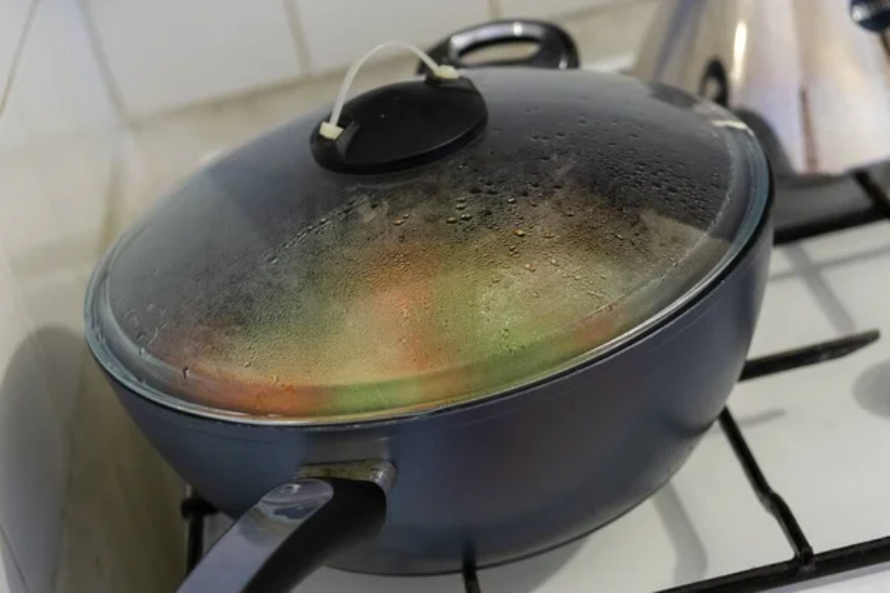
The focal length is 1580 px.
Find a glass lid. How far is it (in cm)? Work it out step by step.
Position in the image: (430, 252)
Opposite edges: (92, 335), (763, 169)
Size in the image = sqrt((763 - 92)^2 + (335 - 169)^2) = 691 px
True size: about 28.0 cm
Depth = focal length * true size / size in the image = 1580 * 28.0 / 691 = 64.0 cm
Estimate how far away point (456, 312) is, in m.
0.609
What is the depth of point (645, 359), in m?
0.598
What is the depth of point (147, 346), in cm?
63.8
